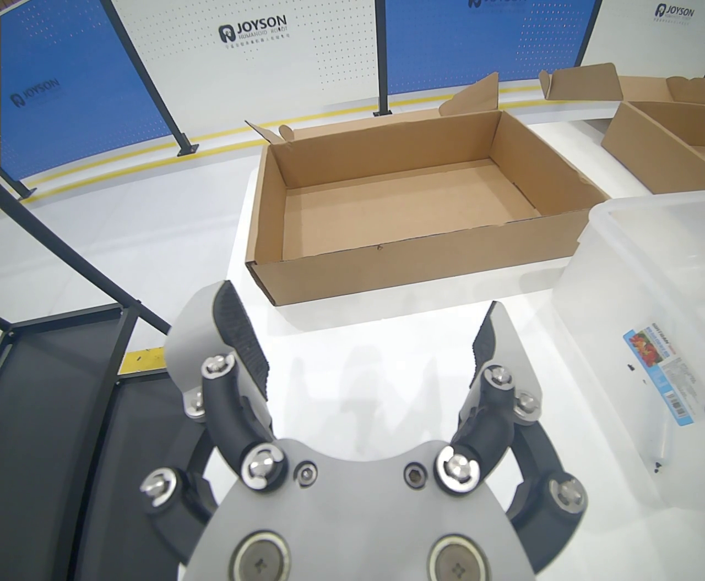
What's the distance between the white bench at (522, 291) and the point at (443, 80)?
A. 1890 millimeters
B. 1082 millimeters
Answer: A.
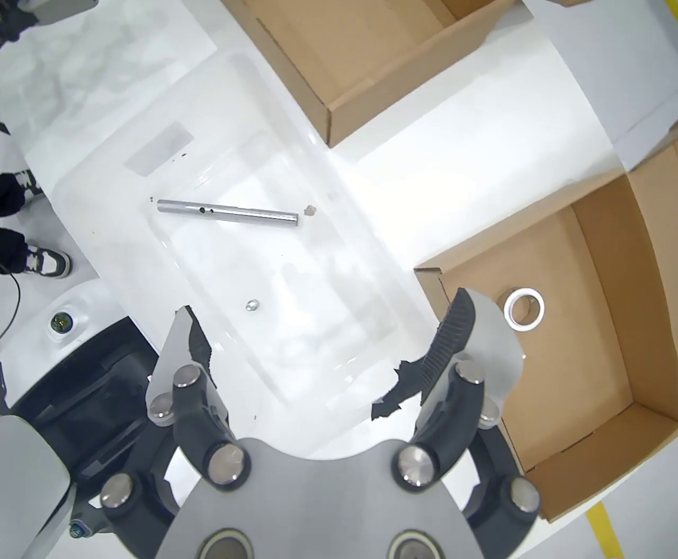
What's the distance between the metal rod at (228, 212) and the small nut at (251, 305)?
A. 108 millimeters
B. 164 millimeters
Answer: A.
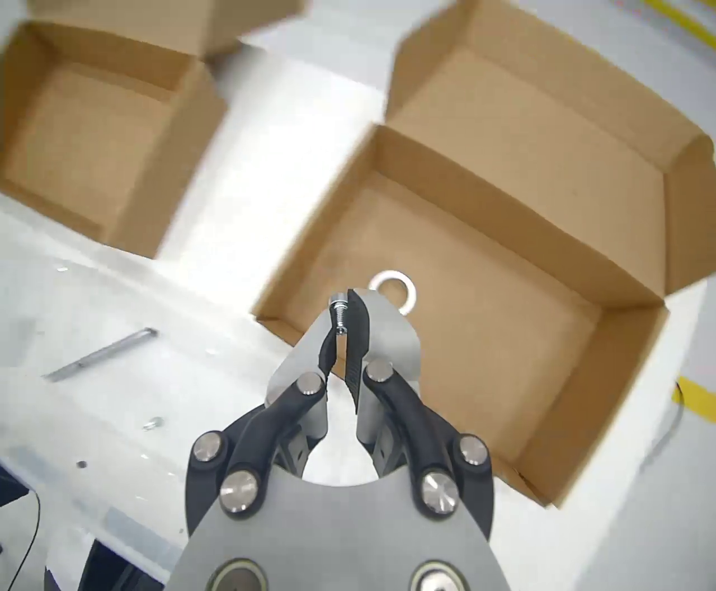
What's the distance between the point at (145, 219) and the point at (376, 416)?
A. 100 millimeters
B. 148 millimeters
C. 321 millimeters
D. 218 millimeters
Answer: C.
